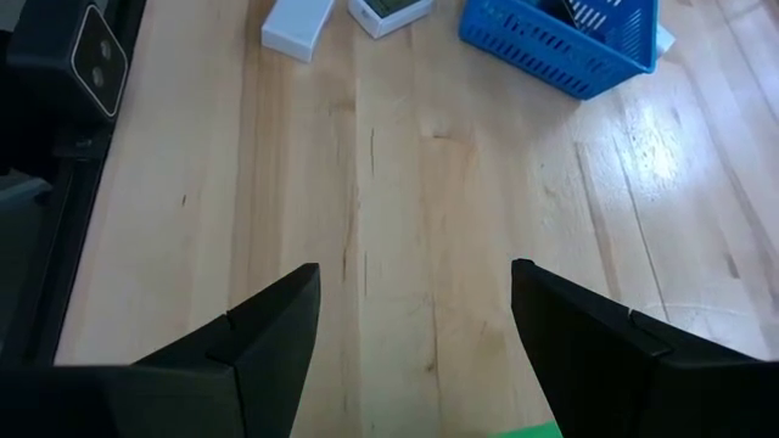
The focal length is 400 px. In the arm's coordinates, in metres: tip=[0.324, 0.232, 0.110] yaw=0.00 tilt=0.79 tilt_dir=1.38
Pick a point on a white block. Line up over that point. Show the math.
White block: at (280, 28)
Going straight down, the gripper lands at: (363, 335)
Offset right in the image ~ -0.065 m
Offset up in the image ~ 0.191 m
Image right, in the arm's axes = (cos(yaw), sin(yaw)) = (cos(0.00), sin(0.00)) = (1.000, 0.000)
Image up, in the arm's axes = (-sin(yaw), cos(yaw)) = (0.000, 1.000)
Move = offset right * image right + offset up * image up = -0.065 * (1.000, 0.000) + 0.191 * (0.000, 1.000) = (-0.065, 0.191) m
Target = tip + move = (0.324, 0.232) + (-0.065, 0.191) = (0.259, 0.423) m
Length of the move = sqrt((-0.065)**2 + 0.191**2) = 0.202 m
Lined up already (within 0.02 m)? 0.202 >= 0.02, so no
